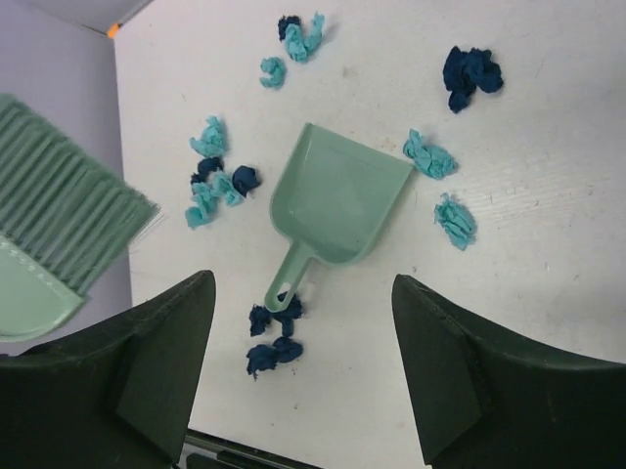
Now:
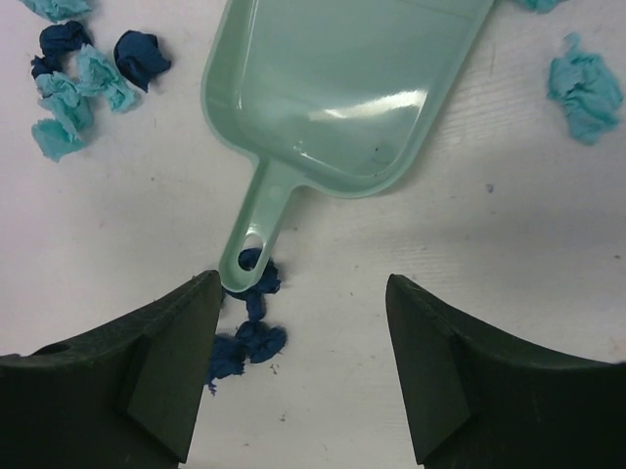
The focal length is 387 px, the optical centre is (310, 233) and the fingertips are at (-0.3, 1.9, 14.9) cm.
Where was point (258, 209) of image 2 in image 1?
[291, 268]
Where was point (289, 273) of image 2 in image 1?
[308, 309]
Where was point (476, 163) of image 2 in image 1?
[407, 254]
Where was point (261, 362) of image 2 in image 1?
[286, 362]
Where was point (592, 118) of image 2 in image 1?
[462, 236]
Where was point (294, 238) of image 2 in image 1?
[313, 288]
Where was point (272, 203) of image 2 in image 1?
[297, 265]
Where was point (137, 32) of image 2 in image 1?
[245, 167]
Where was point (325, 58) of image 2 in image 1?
[331, 190]
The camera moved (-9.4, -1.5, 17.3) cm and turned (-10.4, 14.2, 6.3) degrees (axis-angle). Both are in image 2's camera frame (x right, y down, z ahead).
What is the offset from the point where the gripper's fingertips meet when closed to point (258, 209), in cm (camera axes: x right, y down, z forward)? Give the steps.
Match in image 1: (291, 268)
Lens distortion: small
Without the rotation = (291, 268) rotated by (10.4, -14.2, -6.3) degrees = (192, 205)
Shift in x = 192 − 258 = -66 px
Pixels from centre = 192 − 310 = -118 px
Depth = (focal length × move right − pixels from centre × move ahead) / shift = (387 × (-9.4) − (-118) × 17.3) / (-66) = (-3637.8 − (-2041.4)) / (-66) = -1596.4 / (-66) = 24.2 cm
Right of the camera = (x − centre x) × depth / focal length = (258 − 310) × 24.2 / 387 = -3.3 cm
Down from the camera = (y − centre y) × depth / focal length = (209 − 233) × 24.2 / 387 = -1.5 cm
Offset = (right, down, depth) − fingertips = (-3.3, -1.5, 24.2) − (-0.3, 1.9, 14.9) = (-3.0, -3.4, 9.3) cm
Between the fingers? no
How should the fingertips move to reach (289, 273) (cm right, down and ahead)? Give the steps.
Match in image 1: (308, 309)
Lens distortion: small
Without the rotation = (308, 309) rotated by (10.4, -14.2, -6.3) degrees = (216, 244)
Shift in x = 216 − 289 = -73 px
Pixels from centre = 216 − 310 = -94 px
Depth = (focal length × move right − pixels from centre × move ahead) / shift = (387 × (-9.4) − (-94) × 17.3) / (-73) = (-3637.8 − (-1626.2)) / (-73) = -2011.6 / (-73) = 27.6 cm
Right of the camera = (x − centre x) × depth / focal length = (289 − 310) × 27.6 / 387 = -1.5 cm
Down from the camera = (y − centre y) × depth / focal length = (273 − 233) × 27.6 / 387 = 2.9 cm
Offset = (right, down, depth) − fingertips = (-1.5, 2.9, 27.6) − (-0.3, 1.9, 14.9) = (-1.2, 1.0, 12.7) cm
Between the fingers? no
